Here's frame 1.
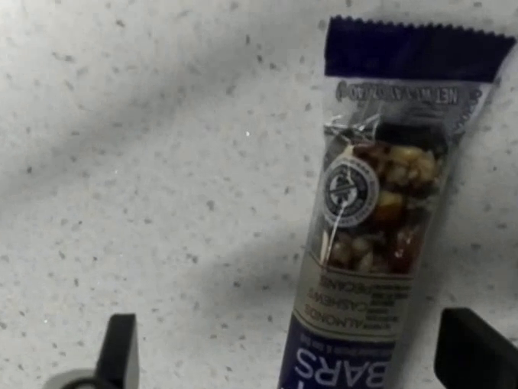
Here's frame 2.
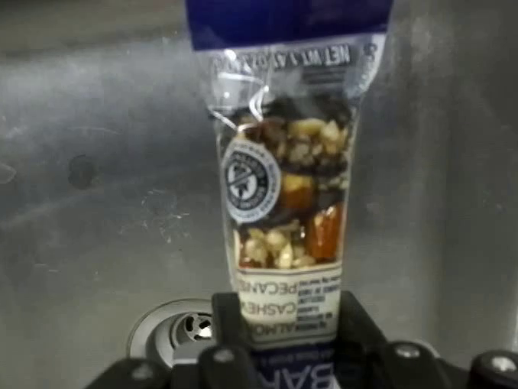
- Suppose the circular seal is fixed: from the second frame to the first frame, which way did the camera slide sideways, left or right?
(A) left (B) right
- (A) left
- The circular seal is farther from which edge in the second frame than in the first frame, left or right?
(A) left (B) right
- (B) right
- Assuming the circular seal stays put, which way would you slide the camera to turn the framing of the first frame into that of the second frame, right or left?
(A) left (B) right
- (B) right
